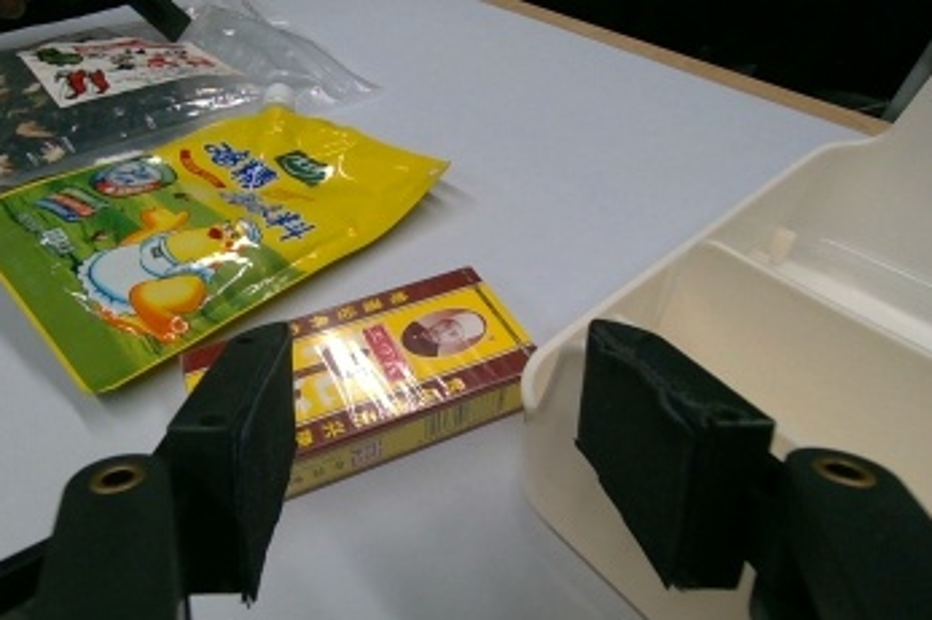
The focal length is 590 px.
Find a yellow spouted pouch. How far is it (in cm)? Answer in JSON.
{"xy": [138, 248], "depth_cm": 25.9}
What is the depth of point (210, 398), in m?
0.077
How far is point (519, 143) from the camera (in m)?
0.355
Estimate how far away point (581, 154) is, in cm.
34.6
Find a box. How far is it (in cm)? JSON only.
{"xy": [396, 390], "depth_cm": 19.9}
